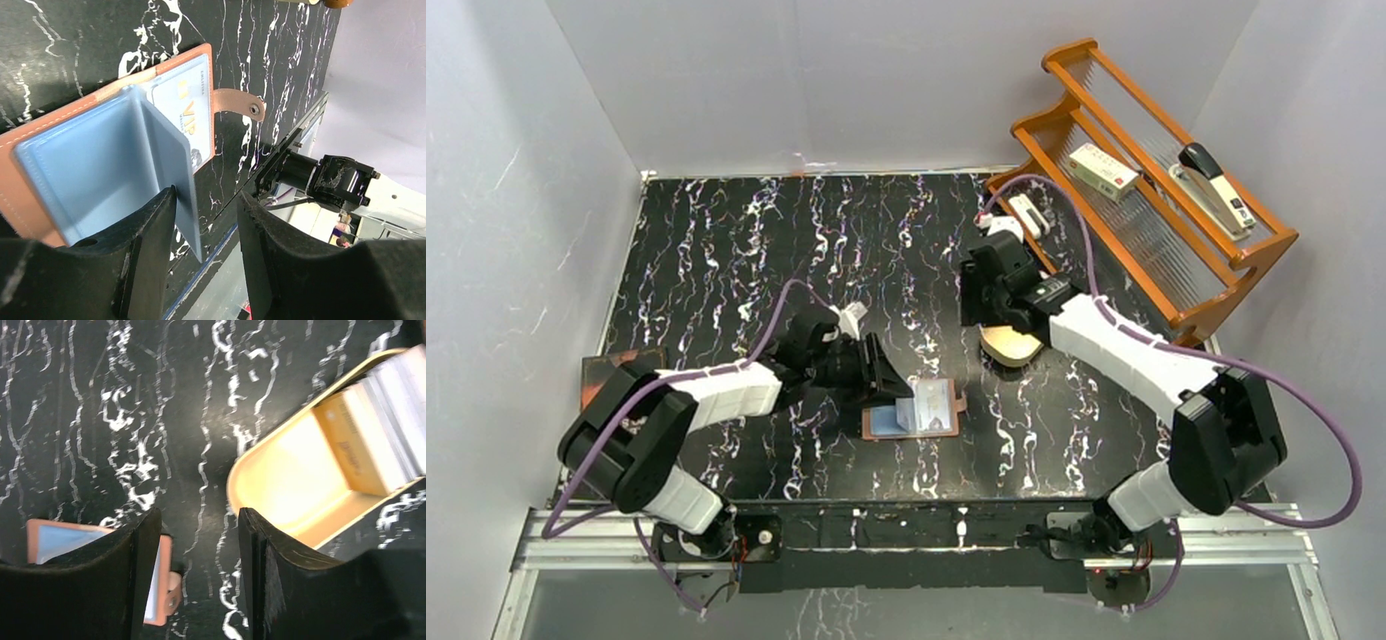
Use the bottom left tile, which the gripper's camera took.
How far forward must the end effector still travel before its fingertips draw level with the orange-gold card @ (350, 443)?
0.075 m.
